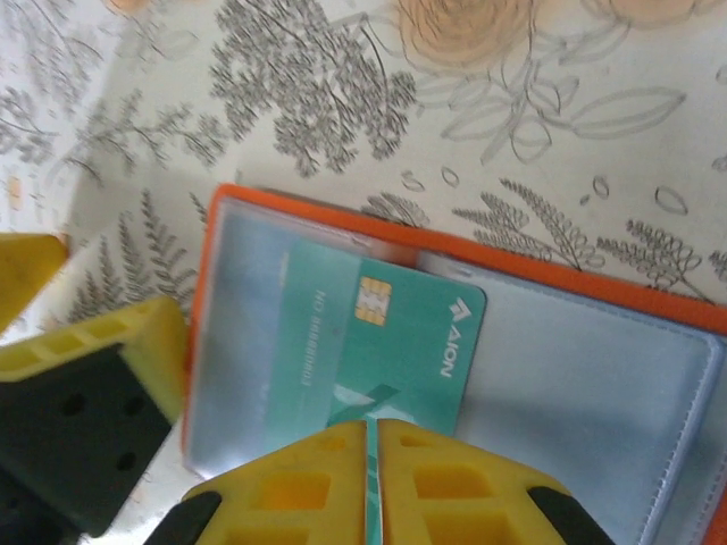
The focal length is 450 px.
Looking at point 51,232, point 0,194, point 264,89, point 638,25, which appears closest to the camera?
point 638,25

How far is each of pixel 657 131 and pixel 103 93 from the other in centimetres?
20.5

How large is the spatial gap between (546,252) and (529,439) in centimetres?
4.3

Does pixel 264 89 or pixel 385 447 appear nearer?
pixel 385 447

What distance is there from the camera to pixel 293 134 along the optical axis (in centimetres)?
13.8

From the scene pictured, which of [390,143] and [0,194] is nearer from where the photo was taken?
[390,143]

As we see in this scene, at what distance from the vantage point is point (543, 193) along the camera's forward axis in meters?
0.102

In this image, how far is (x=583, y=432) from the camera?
96mm

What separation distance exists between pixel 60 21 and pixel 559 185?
0.234 m

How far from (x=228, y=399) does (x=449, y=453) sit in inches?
3.60

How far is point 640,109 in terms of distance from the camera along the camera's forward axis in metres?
0.091

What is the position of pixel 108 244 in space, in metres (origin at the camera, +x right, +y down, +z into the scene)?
(-0.114, -0.012, 0.195)

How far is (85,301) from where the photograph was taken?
0.681 feet

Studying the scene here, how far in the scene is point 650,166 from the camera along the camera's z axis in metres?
0.090

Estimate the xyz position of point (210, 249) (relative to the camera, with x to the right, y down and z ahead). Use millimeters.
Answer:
(-52, -8, 149)

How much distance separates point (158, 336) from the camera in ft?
0.445

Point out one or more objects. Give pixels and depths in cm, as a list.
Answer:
- teal credit card (392, 335): 11.2 cm
- card holder (545, 269): 10.1 cm

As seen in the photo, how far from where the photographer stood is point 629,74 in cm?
9.1
